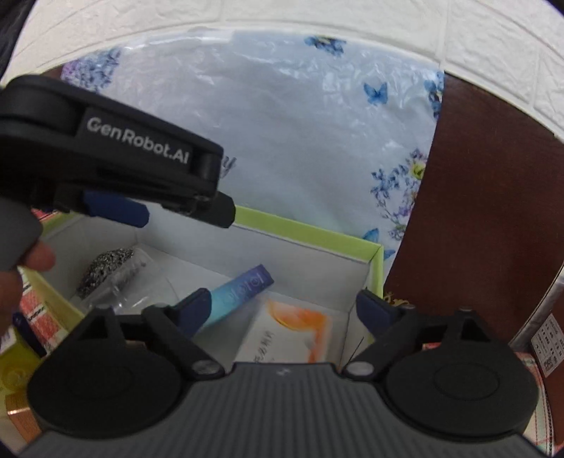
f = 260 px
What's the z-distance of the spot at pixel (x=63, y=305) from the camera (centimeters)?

around 10.6 centimeters

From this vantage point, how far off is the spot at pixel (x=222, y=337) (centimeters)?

around 21.8 centimeters

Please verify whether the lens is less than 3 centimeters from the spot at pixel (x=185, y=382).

no

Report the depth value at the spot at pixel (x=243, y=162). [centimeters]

around 21.5 centimeters

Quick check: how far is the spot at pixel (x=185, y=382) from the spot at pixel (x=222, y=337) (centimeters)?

around 17.9 centimeters

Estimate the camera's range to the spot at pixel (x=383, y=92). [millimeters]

around 160 millimeters

